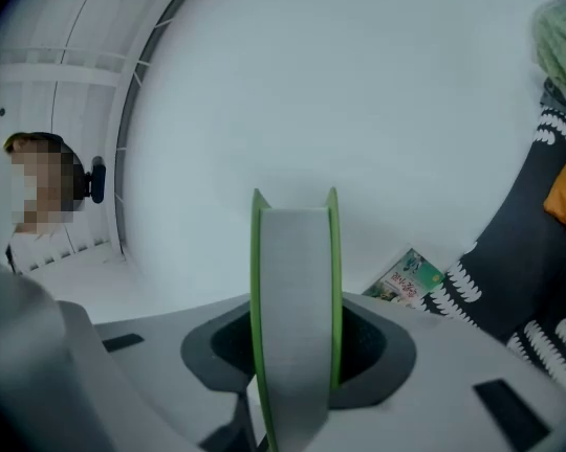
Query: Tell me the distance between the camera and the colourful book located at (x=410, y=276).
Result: 317 mm
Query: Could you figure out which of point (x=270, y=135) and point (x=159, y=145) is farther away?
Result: point (x=159, y=145)
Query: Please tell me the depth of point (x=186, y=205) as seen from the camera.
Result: 571 mm
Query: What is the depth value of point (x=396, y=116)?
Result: 258 mm
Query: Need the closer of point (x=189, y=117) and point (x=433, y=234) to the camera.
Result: point (x=433, y=234)
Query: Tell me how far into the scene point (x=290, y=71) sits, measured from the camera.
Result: 328 mm
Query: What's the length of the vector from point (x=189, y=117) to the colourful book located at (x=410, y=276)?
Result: 868 mm
